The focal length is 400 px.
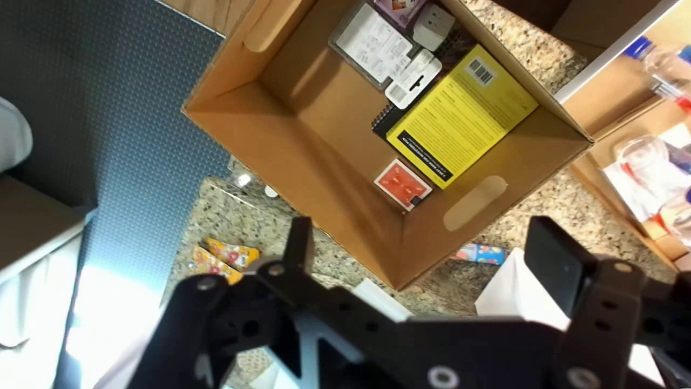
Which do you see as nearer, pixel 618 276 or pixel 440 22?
pixel 618 276

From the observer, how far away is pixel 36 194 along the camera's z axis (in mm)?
1933

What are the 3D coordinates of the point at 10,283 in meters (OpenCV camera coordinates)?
(-1.401, 0.365, 1.645)

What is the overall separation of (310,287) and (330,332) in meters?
0.021

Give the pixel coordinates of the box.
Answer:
(334, 189)

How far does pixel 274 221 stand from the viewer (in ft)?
2.376

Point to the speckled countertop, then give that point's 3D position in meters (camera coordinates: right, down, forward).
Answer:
(216, 215), at (-0.247, 0.038, 0.742)

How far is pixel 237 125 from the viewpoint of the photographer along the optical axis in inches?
22.47

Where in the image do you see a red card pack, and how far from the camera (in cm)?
(404, 185), 74.7 cm

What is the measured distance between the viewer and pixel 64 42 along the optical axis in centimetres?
166.7

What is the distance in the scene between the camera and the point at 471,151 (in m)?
0.675

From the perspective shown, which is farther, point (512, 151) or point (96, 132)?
point (96, 132)

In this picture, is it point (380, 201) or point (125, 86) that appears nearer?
point (380, 201)

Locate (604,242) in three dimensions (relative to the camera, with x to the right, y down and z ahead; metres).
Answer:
(0.486, 0.089, 0.750)

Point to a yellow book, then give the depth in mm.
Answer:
[464,116], 653 mm

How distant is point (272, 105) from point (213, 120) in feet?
0.605

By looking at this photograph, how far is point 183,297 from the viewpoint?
101mm

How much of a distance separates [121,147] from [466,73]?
5.707 feet

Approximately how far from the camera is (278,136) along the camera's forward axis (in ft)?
2.093

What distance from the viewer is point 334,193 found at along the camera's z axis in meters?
0.639

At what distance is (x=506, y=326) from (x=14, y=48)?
7.530ft
